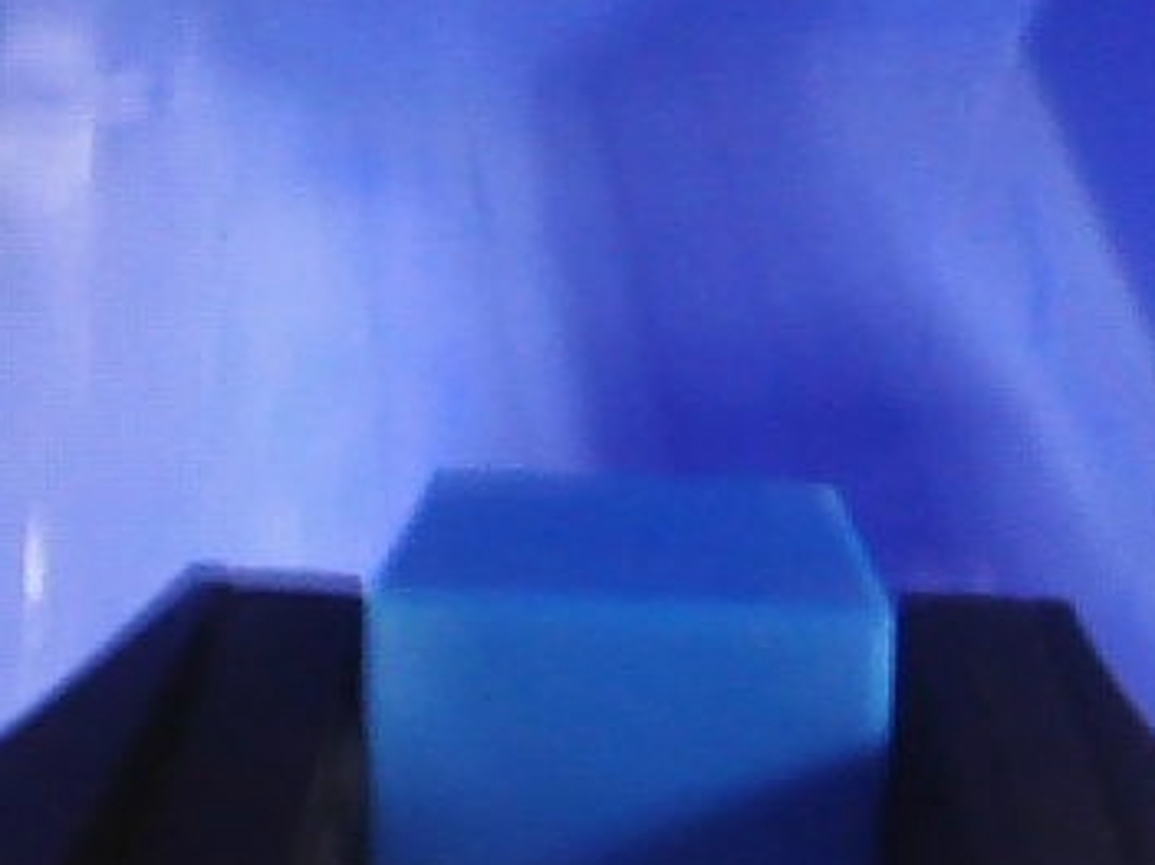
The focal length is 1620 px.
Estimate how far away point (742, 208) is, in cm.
40.4
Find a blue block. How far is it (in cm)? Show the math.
Location: (633, 672)
Endpoints: (374, 781), (880, 788)
Span in the image = √((880 - 374)² + (788 - 781)²) = 506 px
Physical span ≈ 3.1 cm
Distance = focal length × physical span / span in the image = 1620 × 3.1 / 506 = 9.9 cm
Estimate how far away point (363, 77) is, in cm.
41.0
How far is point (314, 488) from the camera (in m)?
0.349
